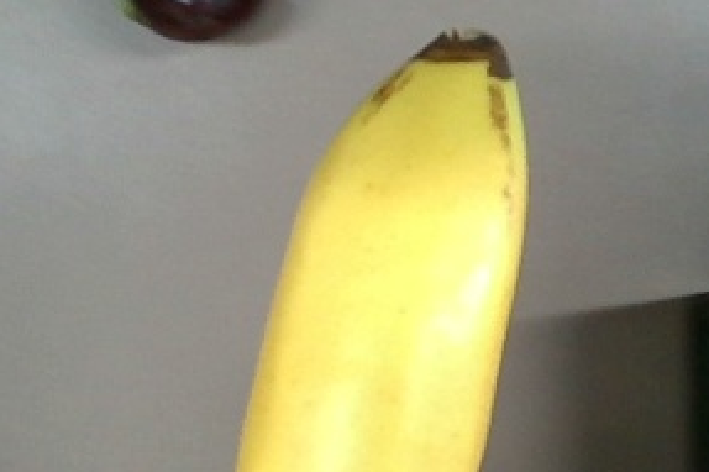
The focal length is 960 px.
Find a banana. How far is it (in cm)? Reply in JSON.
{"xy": [366, 433], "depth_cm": 12.8}
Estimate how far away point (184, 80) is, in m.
0.386
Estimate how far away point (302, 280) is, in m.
0.131
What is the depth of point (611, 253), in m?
0.414
